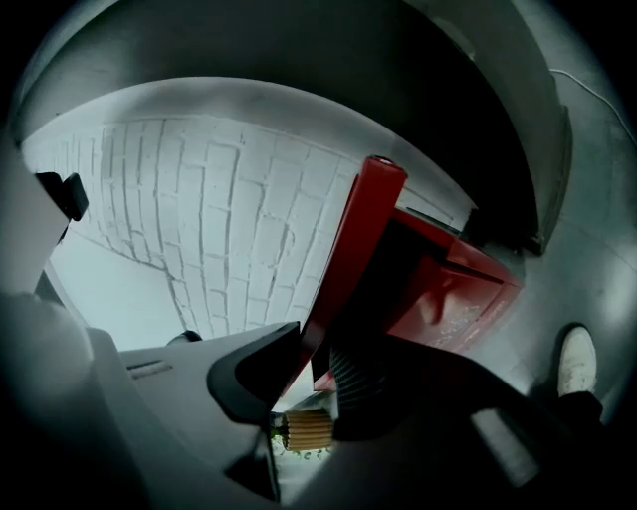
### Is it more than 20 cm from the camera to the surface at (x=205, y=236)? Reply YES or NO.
YES.

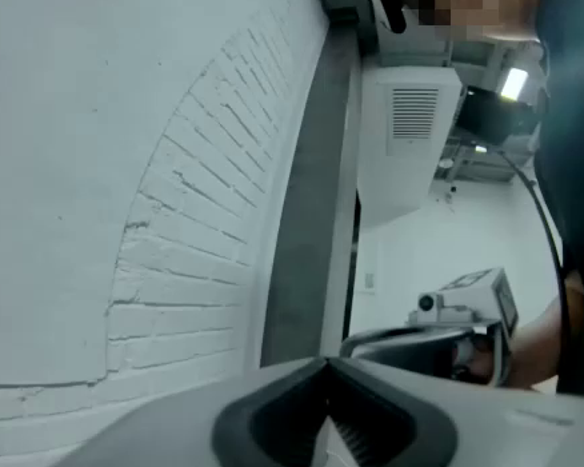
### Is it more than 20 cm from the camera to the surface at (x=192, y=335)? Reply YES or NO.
YES.

